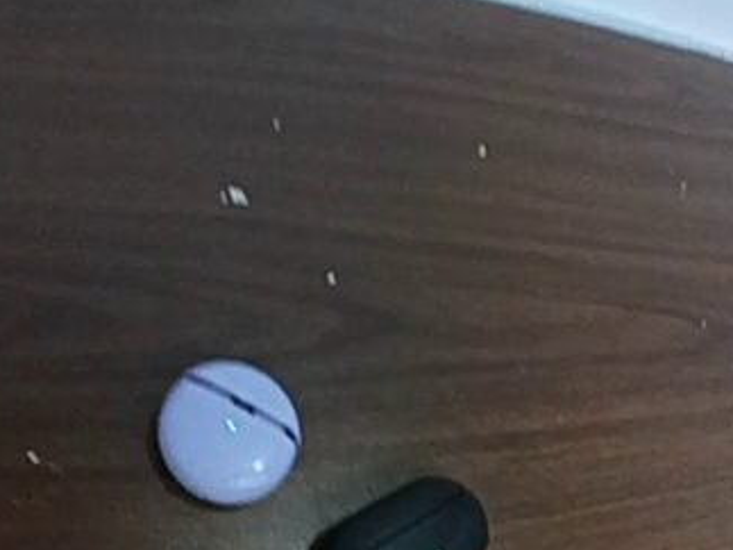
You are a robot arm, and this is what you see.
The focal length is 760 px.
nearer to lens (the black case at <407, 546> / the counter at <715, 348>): The black case
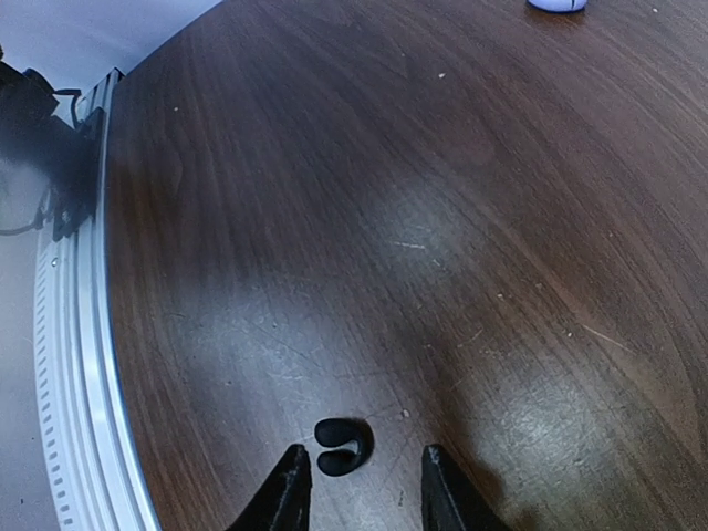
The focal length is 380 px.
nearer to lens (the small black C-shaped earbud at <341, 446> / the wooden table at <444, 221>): The small black C-shaped earbud
